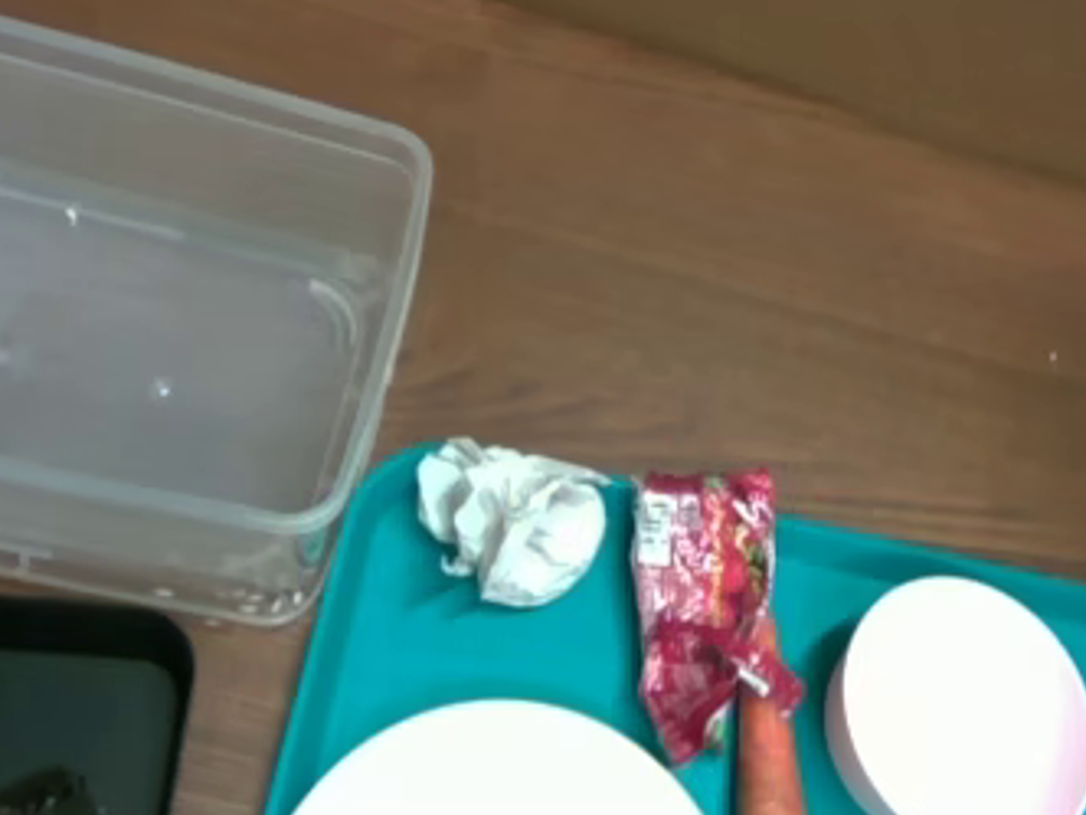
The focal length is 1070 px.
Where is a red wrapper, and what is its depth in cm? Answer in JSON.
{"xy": [701, 515], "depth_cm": 47.9}
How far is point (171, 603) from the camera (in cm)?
43.0
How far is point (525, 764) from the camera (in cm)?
42.6
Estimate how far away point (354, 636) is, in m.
0.445
